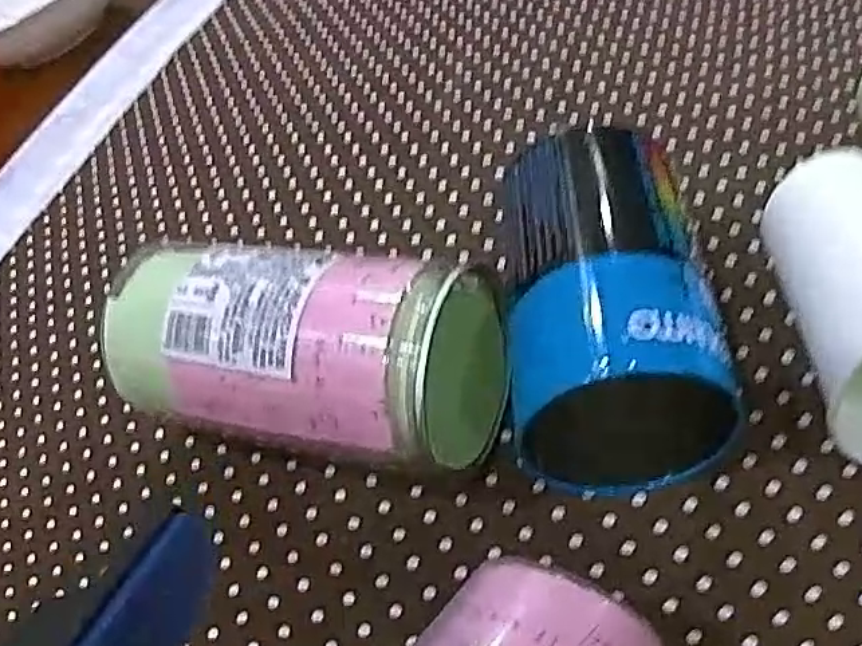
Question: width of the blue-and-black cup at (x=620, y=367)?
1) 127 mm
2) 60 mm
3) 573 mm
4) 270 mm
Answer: 2

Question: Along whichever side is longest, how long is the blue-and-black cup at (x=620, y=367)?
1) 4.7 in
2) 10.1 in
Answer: 1

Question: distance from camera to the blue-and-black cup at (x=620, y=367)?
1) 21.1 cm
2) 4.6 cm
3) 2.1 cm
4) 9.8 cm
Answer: 1

